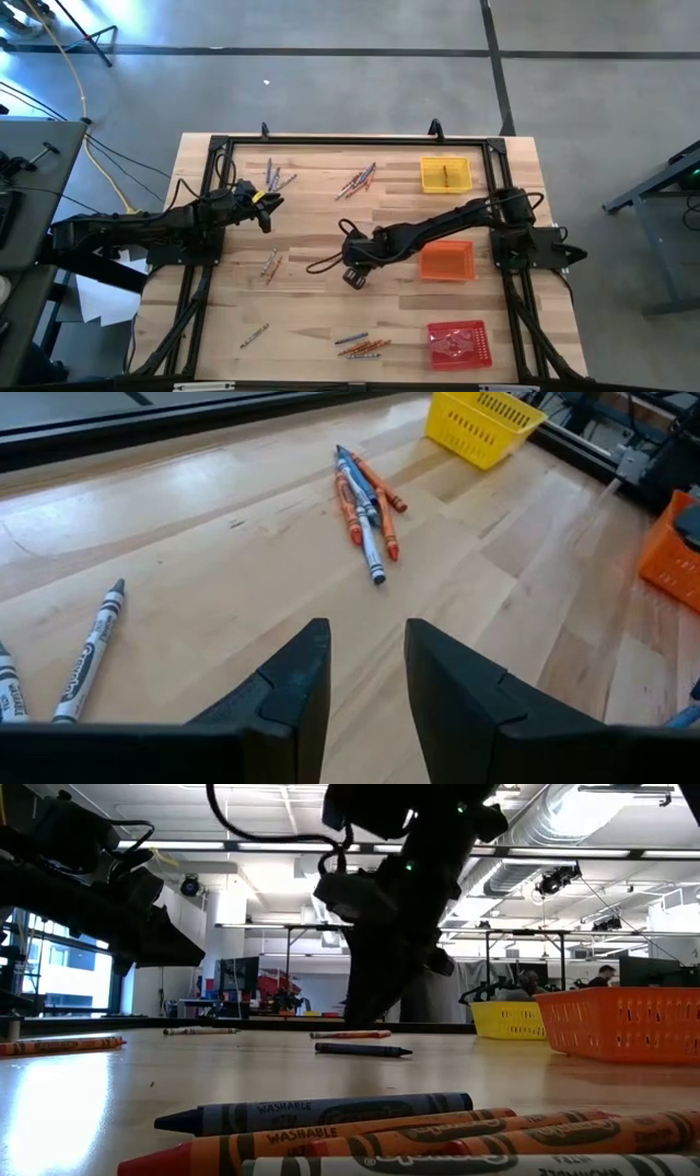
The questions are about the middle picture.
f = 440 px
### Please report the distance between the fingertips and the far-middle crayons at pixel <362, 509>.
Around 0.25 meters to the far-middle crayons at pixel <362, 509>.

